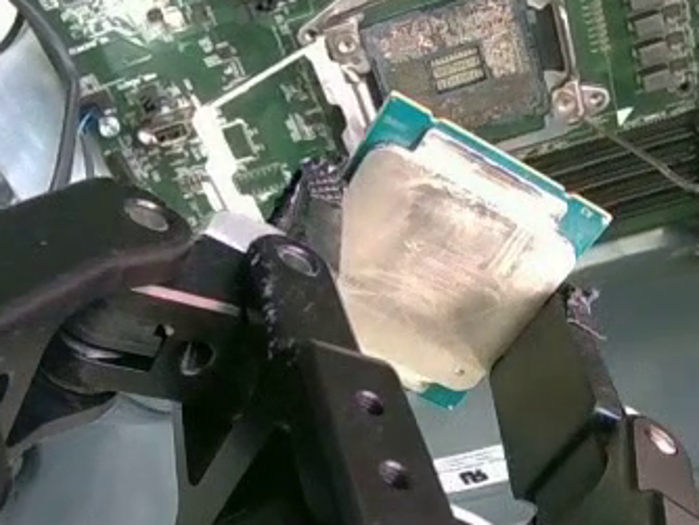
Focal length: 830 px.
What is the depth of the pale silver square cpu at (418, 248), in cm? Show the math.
Physical size ≈ 4.1 cm
Edge pixels: (339, 202), (533, 315)
Apparent size = sqrt((533 - 339)^2 + (315 - 202)^2) = 225 px
Distance from the camera = focal length * physical size / apparent size = 830 * 4.1 / 225 = 15.1 cm
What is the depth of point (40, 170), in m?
0.349
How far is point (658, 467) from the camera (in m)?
0.113
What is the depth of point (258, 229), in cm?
12.5
